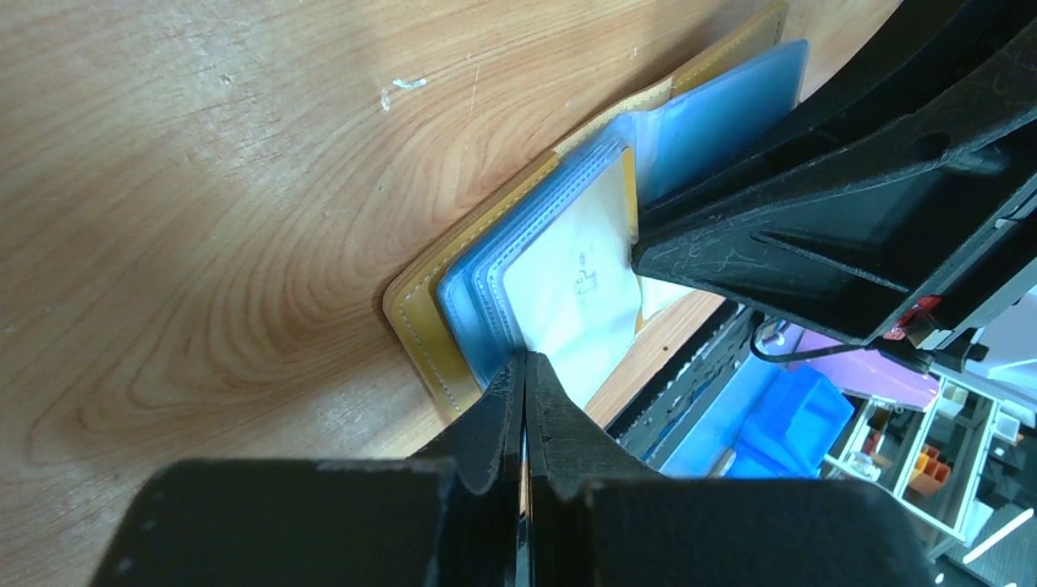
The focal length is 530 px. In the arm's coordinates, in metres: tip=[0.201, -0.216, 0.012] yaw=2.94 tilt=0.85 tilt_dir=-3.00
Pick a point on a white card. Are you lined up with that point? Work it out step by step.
White card: at (569, 295)
Going straight down, the gripper lands at: (497, 343)
Offset right in the image ≈ 0.019 m
Offset up in the image ≈ 0.013 m
Image right, in the arm's axes = (cos(yaw), sin(yaw)) = (cos(2.94), sin(2.94)) = (-0.980, 0.200)
Image up, in the arm's axes = (-sin(yaw), cos(yaw)) = (-0.200, -0.980)
Move = offset right × image right + offset up × image up = 0.019 × (-0.980, 0.200) + 0.013 × (-0.200, -0.980) = (-0.021, -0.009) m
Goal = tip + move = (0.201, -0.216) + (-0.021, -0.009) = (0.180, -0.225) m
Distance to move = √((-0.021)² + (-0.009)²) = 0.023 m
Lined up (within 0.02 m)? 0.023 ≥ 0.02, so no
